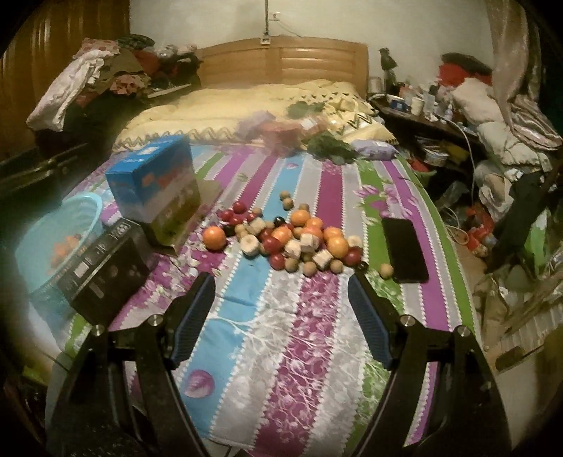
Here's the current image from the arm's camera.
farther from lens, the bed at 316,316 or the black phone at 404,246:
the black phone
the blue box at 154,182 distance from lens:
32.5 centimetres
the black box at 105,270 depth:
24.9 centimetres
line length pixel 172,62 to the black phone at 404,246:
200.6 centimetres
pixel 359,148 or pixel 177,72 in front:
pixel 359,148
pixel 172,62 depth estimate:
127.2 centimetres
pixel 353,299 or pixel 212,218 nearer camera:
pixel 353,299
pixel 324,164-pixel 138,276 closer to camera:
pixel 138,276
